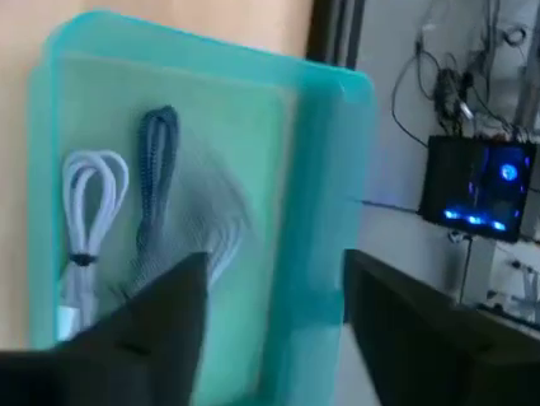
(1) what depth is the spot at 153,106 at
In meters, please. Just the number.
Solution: 0.232
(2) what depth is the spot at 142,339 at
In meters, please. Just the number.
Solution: 0.060
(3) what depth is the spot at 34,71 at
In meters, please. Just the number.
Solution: 0.188
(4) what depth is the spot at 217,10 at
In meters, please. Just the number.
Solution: 0.253
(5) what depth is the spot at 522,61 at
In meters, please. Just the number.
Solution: 2.192
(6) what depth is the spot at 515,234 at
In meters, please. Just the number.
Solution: 1.837
